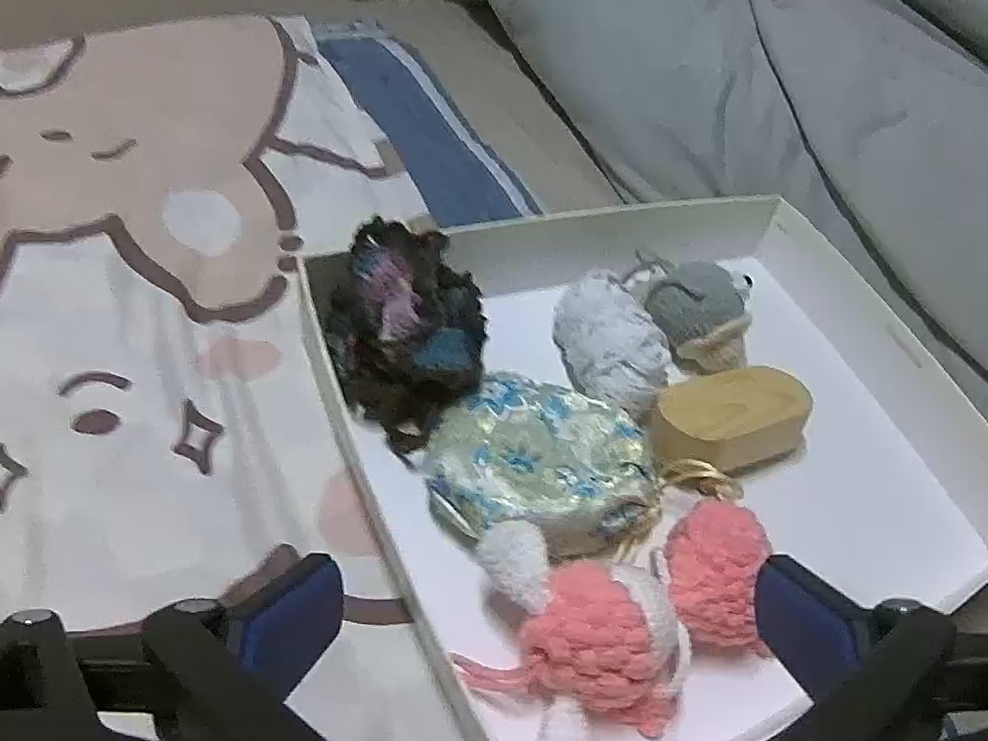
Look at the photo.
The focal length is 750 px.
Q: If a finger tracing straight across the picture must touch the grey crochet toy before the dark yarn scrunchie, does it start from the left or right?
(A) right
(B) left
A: (A)
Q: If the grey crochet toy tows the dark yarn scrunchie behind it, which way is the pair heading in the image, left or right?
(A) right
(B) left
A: (A)
